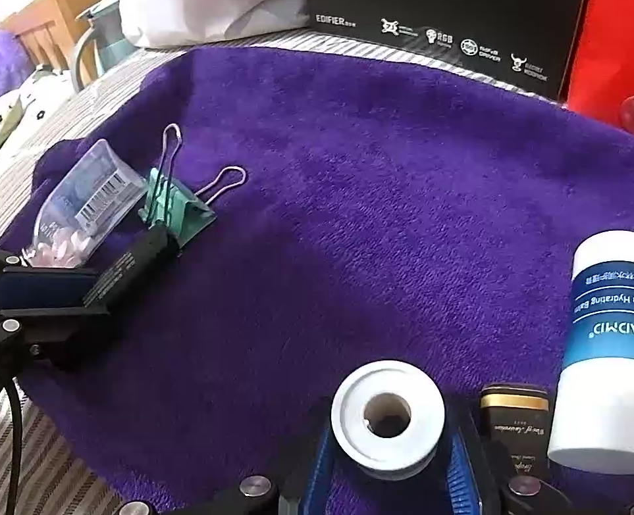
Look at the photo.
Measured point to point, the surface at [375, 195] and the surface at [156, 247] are 9.7 cm apart.
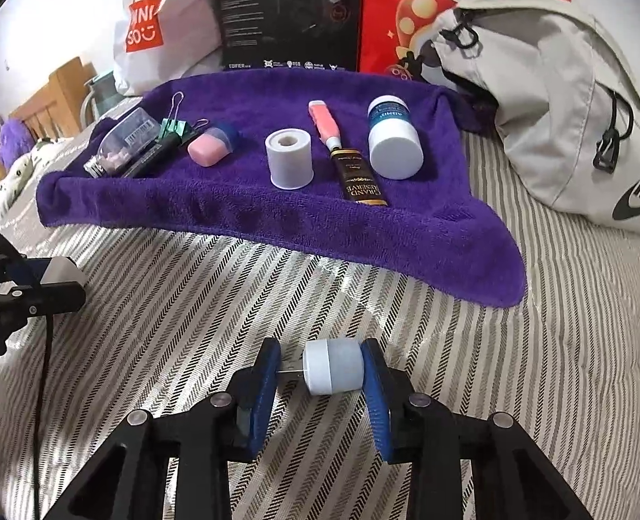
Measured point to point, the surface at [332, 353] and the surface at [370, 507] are 7.1 cm apart.
